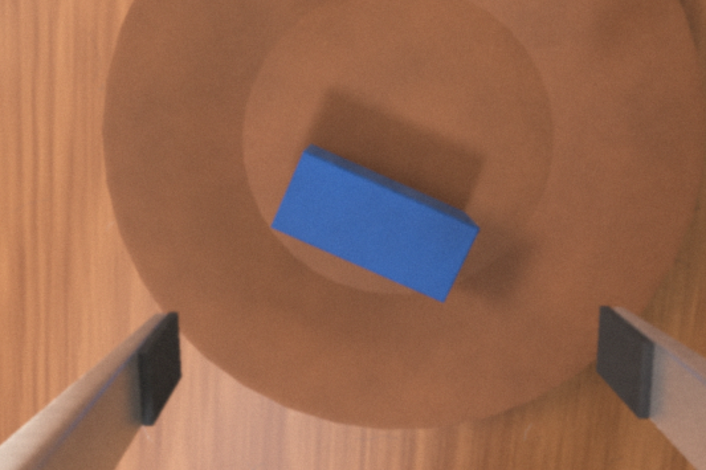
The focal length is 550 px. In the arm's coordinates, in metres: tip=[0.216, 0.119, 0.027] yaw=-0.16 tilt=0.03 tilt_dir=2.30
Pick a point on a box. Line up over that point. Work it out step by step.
Box: pixel (375, 223)
Spot straight below the gripper: (377, 251)
Offset right in the picture: about -0.001 m
Offset up in the picture: about 0.010 m
Picture right, in the arm's axes = (cos(yaw), sin(yaw)) = (cos(-0.16), sin(-0.16)) = (0.987, -0.159)
Picture up, in the arm's axes = (-sin(yaw), cos(yaw)) = (0.159, 0.987)
Move = offset right * picture right + offset up * picture up = -0.001 * (0.987, -0.159) + 0.010 * (0.159, 0.987) = (0.001, 0.010) m
Target = tip + move = (0.216, 0.119) + (0.001, 0.010) = (0.217, 0.129) m
Length of the move = sqrt(0.001^2 + 0.010^2) = 0.010 m
Lined up before the move (within 0.02 m)? 0.010 < 0.02, so yes
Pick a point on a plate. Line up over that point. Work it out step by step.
Plate: pixel (425, 84)
Spot straight below the gripper: (377, 251)
Offset right in the picture: about 0.019 m
Offset up in the picture: about 0.057 m
Picture right, in the arm's axes = (cos(yaw), sin(yaw)) = (cos(-0.16), sin(-0.16)) = (0.987, -0.159)
Picture up, in the arm's axes = (-sin(yaw), cos(yaw)) = (0.159, 0.987)
Move = offset right * picture right + offset up * picture up = 0.019 * (0.987, -0.159) + 0.057 * (0.159, 0.987) = (0.028, 0.053) m
Target = tip + move = (0.216, 0.119) + (0.028, 0.053) = (0.244, 0.172) m
Length of the move = sqrt(0.028^2 + 0.053^2) = 0.060 m
Lined up before the move (within 0.02 m)? 0.060 >= 0.02, so no
